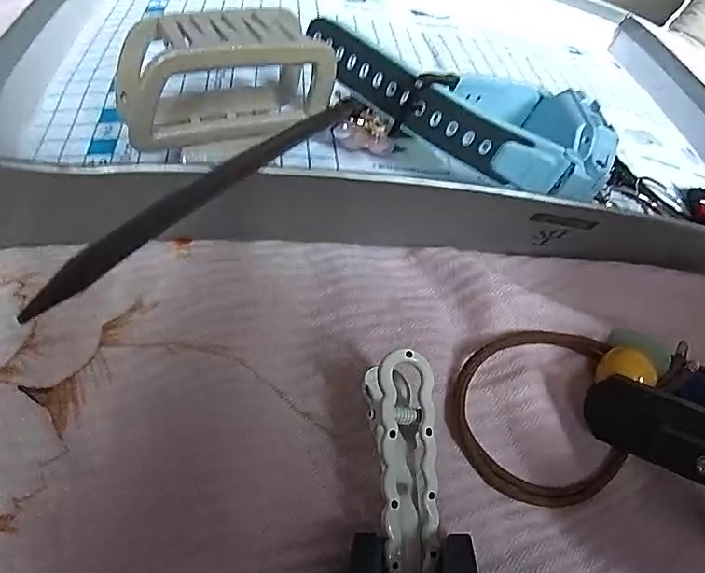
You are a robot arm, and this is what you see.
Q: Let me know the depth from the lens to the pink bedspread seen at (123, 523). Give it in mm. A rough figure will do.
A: 99 millimeters
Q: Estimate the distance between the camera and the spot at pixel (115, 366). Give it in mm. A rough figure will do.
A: 127 millimeters
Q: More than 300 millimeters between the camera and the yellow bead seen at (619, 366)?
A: no
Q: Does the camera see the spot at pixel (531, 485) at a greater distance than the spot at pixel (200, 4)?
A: no
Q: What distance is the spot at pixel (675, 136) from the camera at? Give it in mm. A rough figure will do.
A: 299 millimeters
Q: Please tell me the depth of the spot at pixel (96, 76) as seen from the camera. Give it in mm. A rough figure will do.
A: 210 millimeters
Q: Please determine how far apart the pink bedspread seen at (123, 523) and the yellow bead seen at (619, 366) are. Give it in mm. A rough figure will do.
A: 130 millimeters
